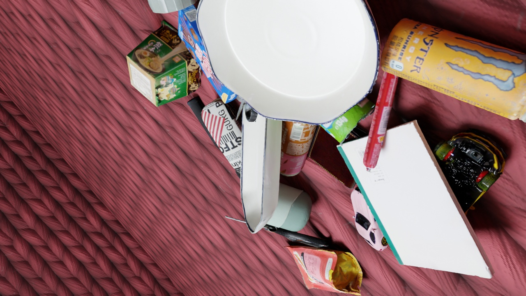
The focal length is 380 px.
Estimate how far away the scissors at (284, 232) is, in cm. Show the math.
Opposite edges: (226, 218), (329, 244)
True span parallel to the image plane ≈ 22.1 cm
Span in pixels = √((329 − 226)² + (244 − 218)²) = 106 px
Depth = focal length × true span / span in pixels = 380 × 22.1 / 106 = 79.2 cm
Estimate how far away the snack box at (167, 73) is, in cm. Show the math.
Opposite edges: (150, 33), (187, 95)
True span parallel to the image plane ≈ 13.9 cm
Span in pixels = √((187 − 150)² + (95 − 33)²) = 72 px
Depth = focal length × true span / span in pixels = 380 × 13.9 / 72 = 73.4 cm
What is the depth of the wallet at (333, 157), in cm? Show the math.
Opposite edges: (358, 124), (343, 184)
True span parallel to the image plane ≈ 9.6 cm
Span in pixels = √((358 − 343)² + (184 − 124)²) = 62 px
Depth = focal length × true span / span in pixels = 380 × 9.6 / 62 = 58.8 cm
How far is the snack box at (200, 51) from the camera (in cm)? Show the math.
Opposite edges: (182, 9), (226, 103)
True span parallel to the image plane ≈ 17.5 cm
Span in pixels = √((226 − 182)² + (103 − 9)²) = 104 px
Depth = focal length × true span / span in pixels = 380 × 17.5 / 104 = 63.9 cm
